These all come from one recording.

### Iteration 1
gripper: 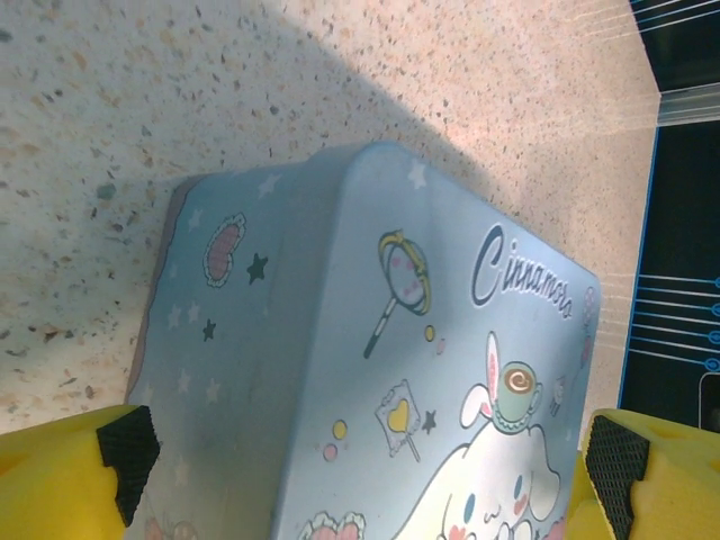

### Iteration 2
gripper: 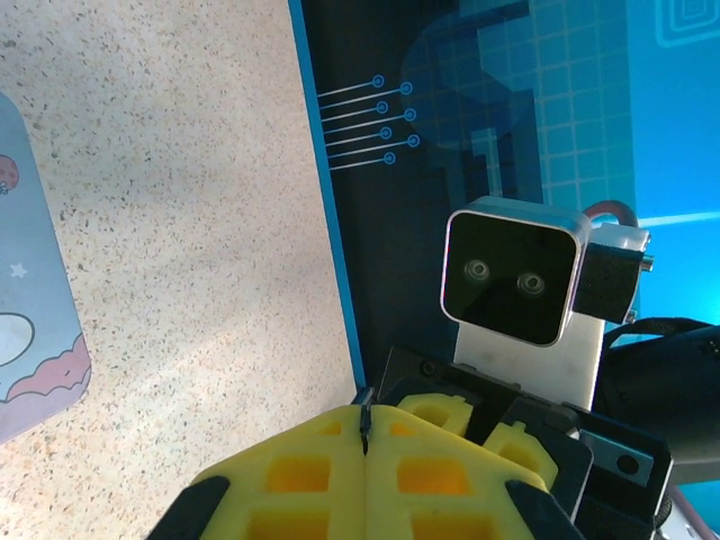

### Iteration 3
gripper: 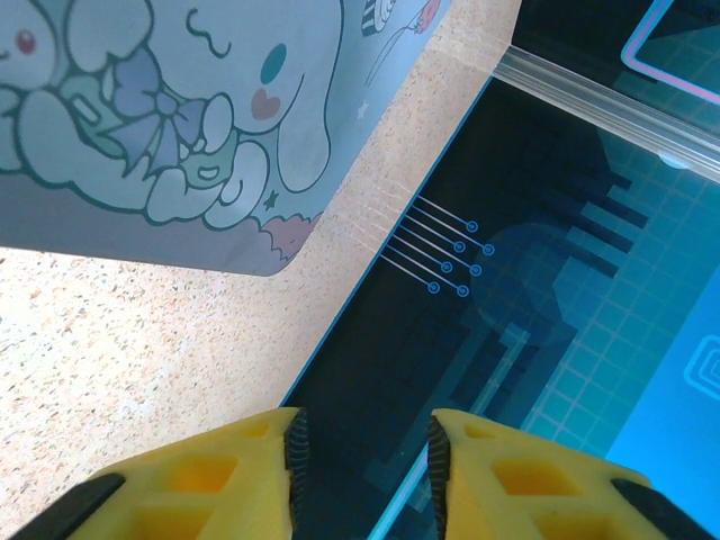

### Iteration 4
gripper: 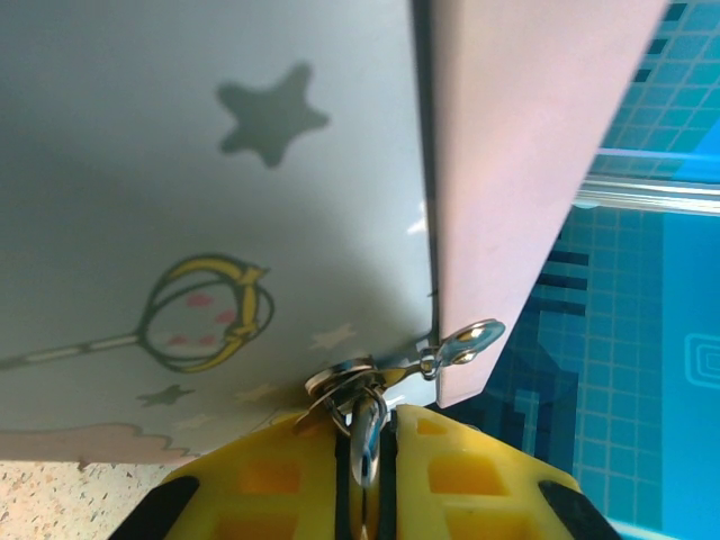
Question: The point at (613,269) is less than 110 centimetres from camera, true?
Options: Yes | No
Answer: Yes

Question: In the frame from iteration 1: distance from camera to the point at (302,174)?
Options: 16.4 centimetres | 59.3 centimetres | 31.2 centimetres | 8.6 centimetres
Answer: 8.6 centimetres

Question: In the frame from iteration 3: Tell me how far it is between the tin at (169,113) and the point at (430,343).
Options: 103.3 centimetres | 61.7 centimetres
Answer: 61.7 centimetres

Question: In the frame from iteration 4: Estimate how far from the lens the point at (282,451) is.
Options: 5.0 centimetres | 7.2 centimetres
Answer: 7.2 centimetres

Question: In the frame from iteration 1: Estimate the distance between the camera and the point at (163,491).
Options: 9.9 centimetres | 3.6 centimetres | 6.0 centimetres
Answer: 9.9 centimetres

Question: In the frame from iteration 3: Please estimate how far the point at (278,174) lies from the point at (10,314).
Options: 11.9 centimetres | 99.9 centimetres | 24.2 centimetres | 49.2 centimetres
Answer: 11.9 centimetres

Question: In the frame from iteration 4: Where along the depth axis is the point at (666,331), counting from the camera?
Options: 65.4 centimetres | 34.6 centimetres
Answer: 65.4 centimetres

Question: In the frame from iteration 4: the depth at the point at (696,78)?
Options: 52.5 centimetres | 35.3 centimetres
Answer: 52.5 centimetres

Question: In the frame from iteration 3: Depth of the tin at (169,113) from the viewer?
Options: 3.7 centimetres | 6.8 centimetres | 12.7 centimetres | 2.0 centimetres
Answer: 6.8 centimetres

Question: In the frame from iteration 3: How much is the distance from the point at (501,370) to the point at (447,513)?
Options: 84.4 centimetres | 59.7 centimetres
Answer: 59.7 centimetres

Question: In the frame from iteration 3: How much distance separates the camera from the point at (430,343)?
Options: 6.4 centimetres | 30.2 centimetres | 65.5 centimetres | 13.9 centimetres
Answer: 65.5 centimetres

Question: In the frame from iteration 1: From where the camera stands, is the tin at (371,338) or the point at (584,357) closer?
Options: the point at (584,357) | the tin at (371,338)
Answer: the tin at (371,338)

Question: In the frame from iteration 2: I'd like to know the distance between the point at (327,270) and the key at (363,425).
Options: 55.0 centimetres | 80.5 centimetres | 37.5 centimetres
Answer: 55.0 centimetres

